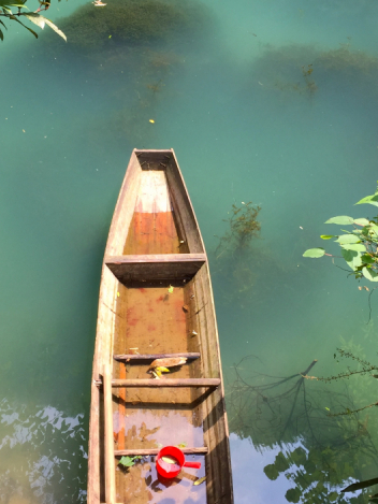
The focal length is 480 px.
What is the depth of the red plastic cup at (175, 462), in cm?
383.6
